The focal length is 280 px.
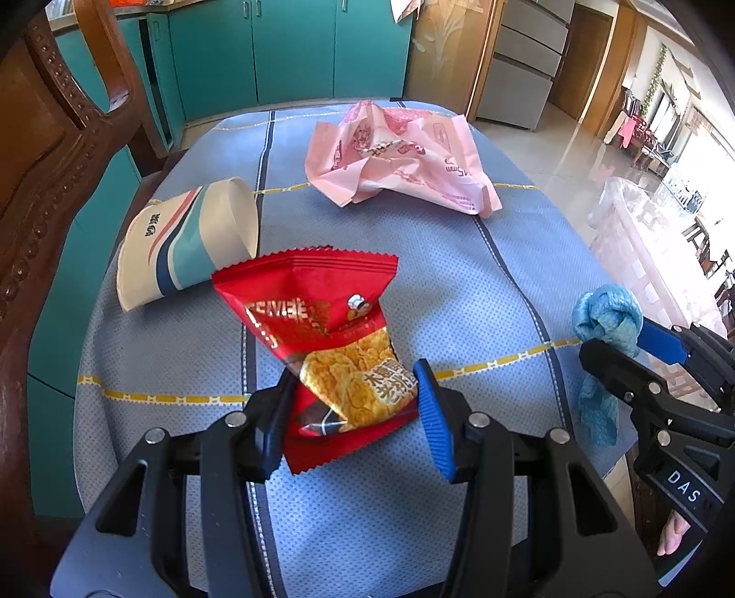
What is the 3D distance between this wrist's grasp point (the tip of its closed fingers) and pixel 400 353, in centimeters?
2.4

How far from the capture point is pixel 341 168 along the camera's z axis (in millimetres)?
174

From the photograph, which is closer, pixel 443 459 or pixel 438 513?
pixel 443 459

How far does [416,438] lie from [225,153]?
0.946 ft

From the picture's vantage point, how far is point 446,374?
131mm

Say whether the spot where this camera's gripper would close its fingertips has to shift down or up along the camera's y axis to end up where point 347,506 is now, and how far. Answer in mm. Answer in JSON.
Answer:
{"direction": "down", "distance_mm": 55}

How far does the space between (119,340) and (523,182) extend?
36.4 centimetres

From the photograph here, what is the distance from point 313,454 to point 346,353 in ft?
0.125

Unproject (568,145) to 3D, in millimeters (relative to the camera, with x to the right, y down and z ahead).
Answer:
(1840, -1314, 1673)

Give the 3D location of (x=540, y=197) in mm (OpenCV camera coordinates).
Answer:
(183, -98, 225)

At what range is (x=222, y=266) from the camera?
0.138 m

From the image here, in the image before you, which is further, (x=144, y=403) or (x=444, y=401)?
(x=144, y=403)

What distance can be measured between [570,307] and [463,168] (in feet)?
0.411

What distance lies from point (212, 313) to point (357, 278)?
9.1 centimetres

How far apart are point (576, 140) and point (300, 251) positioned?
3.291 m

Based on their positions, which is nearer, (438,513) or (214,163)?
(438,513)

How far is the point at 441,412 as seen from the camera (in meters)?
0.079

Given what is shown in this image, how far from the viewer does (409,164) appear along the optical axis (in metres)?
0.166

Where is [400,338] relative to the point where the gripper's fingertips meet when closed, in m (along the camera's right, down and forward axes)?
(0.022, -0.014, 0.011)

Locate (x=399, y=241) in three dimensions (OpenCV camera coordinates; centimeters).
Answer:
(2.7, -3.5, 17.7)

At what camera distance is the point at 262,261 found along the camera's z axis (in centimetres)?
9.5

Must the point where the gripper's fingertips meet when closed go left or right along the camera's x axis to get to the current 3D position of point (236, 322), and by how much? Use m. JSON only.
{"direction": "left", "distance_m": 0.064}

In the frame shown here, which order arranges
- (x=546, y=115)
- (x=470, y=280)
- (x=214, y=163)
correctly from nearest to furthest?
(x=470, y=280) < (x=214, y=163) < (x=546, y=115)

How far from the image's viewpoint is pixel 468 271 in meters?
0.165

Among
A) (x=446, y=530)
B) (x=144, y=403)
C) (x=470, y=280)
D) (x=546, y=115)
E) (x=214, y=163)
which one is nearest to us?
(x=446, y=530)

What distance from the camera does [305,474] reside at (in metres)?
0.104

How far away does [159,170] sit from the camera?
0.238 metres
